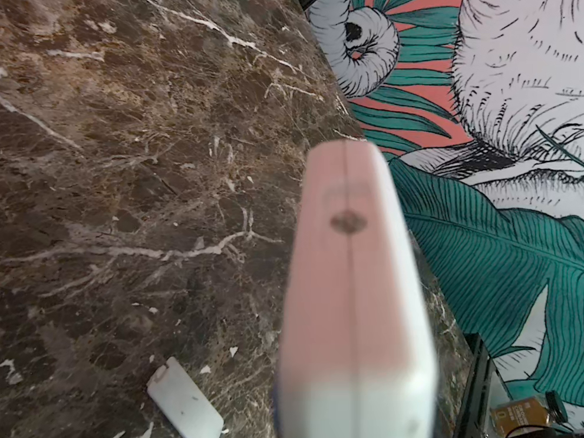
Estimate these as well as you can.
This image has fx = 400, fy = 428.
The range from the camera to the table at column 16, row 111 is 28.0 centimeters.
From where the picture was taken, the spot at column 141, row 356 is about 27.9 centimeters away.
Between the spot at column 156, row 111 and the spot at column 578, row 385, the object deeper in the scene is the spot at column 578, row 385.
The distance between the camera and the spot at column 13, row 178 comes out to 26.5 centimeters.
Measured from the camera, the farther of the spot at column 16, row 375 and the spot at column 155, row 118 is the spot at column 155, row 118.
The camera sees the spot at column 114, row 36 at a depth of 36.5 centimeters.
